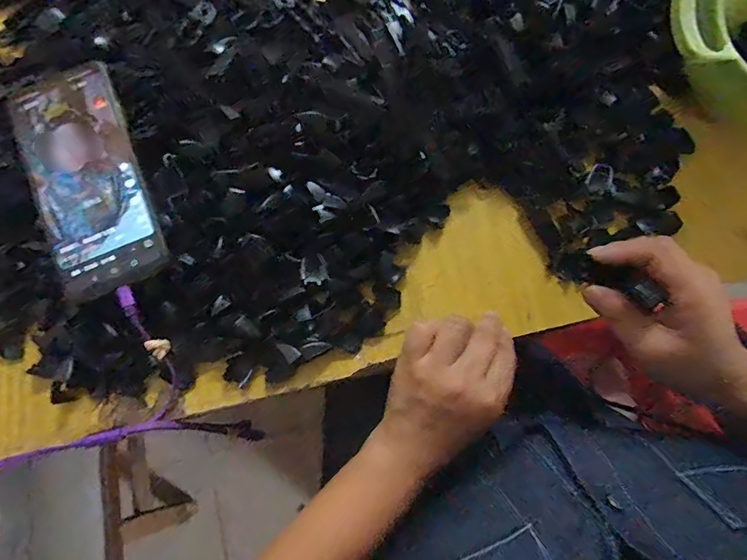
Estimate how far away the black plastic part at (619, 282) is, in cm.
27.8
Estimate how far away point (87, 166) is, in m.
0.318
